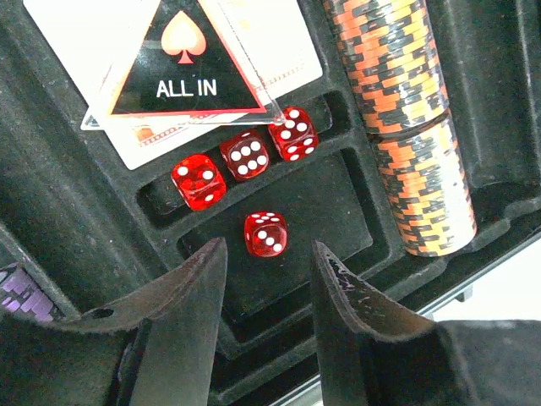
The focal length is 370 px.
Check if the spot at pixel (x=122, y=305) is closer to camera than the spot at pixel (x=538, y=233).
yes
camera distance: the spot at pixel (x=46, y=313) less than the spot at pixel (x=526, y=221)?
yes
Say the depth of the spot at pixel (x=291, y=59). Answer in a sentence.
The estimated depth of the spot at pixel (x=291, y=59) from the camera is 15.2 centimeters.
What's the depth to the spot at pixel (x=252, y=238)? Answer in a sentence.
The photo places the spot at pixel (x=252, y=238) at a depth of 17.5 centimeters.
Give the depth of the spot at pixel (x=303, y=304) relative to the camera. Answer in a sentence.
The camera sees the spot at pixel (x=303, y=304) at a depth of 19.6 centimeters.
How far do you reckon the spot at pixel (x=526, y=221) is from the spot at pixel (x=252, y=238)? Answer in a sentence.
The actual distance between the spot at pixel (x=526, y=221) and the spot at pixel (x=252, y=238) is close to 15.2 centimeters.
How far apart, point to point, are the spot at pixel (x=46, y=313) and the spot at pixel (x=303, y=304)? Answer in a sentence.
The 3D distance between the spot at pixel (x=46, y=313) and the spot at pixel (x=303, y=304) comes to 11.9 centimeters.
